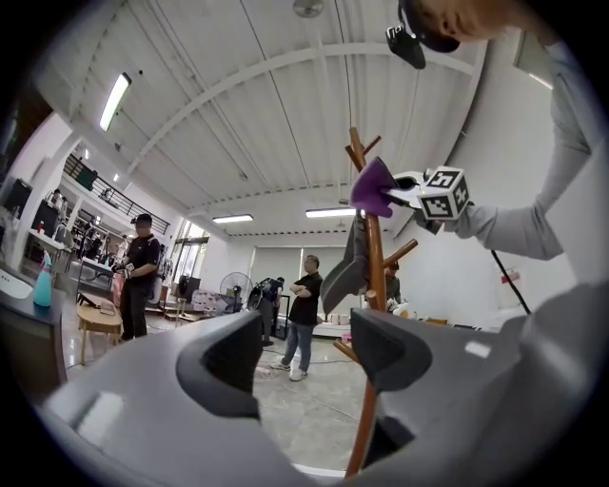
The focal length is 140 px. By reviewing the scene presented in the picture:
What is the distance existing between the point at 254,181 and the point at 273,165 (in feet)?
1.77

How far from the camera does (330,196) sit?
239.4 centimetres

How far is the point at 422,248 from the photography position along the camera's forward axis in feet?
7.64

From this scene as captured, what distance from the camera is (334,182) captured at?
228.3 centimetres

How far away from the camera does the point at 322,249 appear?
4110 millimetres

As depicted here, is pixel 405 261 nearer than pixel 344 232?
Yes

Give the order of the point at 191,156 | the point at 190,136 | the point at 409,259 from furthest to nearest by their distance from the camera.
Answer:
the point at 409,259 → the point at 191,156 → the point at 190,136

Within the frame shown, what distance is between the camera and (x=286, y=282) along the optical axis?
156.00 inches

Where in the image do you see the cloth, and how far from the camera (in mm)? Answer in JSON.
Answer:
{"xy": [374, 187], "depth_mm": 325}

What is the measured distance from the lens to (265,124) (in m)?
1.41

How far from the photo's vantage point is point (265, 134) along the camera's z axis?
1.55 metres

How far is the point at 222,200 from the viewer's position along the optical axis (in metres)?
2.92

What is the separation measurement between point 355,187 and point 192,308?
15.421ft

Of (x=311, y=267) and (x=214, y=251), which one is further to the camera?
(x=214, y=251)

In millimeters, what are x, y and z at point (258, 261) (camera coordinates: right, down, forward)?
(-1502, 599, 4288)

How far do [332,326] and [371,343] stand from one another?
375.4 centimetres

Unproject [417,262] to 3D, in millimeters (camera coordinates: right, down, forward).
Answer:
(2267, 418, 2518)

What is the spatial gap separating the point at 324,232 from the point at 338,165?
2372 millimetres

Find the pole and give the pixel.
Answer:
(374,286)
